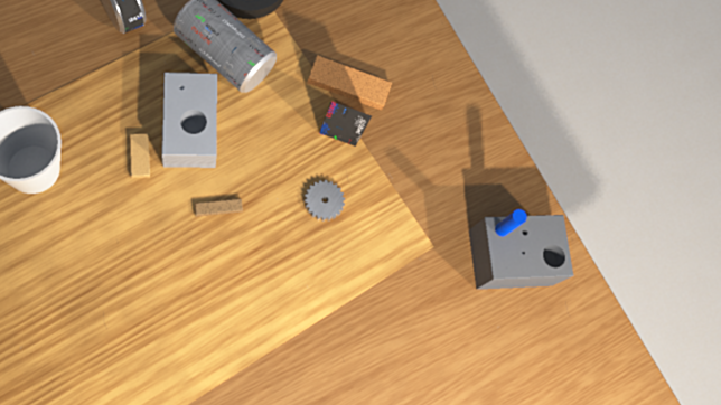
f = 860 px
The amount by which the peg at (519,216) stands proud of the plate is 6 centimeters.
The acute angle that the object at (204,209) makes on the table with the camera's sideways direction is 9°.
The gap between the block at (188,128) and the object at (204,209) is 4 centimeters.
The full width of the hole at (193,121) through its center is 3 centimeters.
